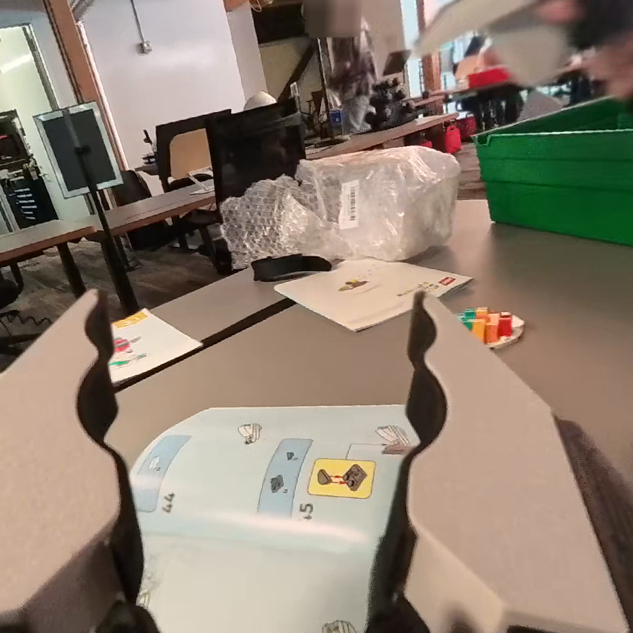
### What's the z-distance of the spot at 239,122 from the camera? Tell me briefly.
It's roughly 2057 mm from the lens.

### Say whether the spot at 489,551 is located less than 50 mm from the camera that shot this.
No

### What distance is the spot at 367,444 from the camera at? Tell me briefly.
Around 263 mm.

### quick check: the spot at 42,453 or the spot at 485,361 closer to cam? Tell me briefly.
Pretty sure it's the spot at 42,453.

